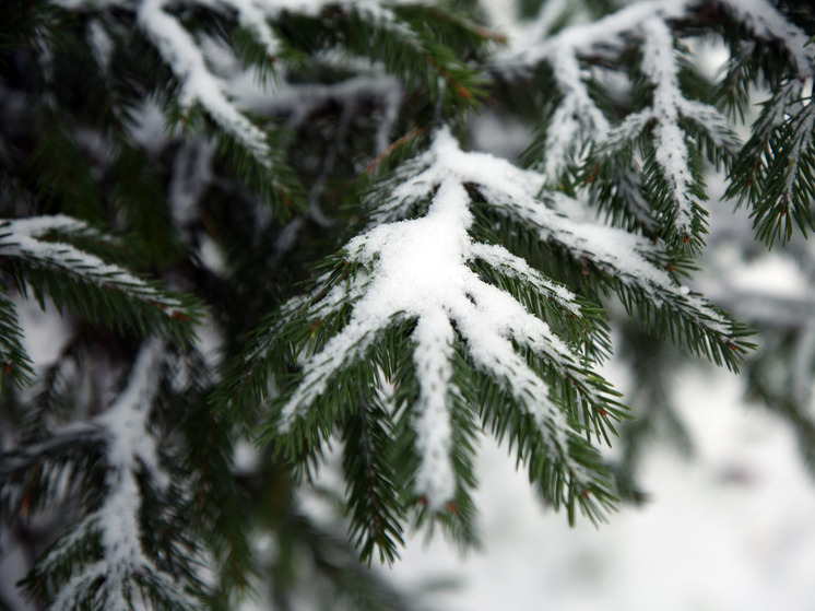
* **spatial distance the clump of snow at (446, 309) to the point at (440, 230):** 39 mm
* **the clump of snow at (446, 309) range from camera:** 201 mm
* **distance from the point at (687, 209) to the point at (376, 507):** 174 mm
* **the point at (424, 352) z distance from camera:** 188 mm
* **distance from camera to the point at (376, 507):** 221 mm
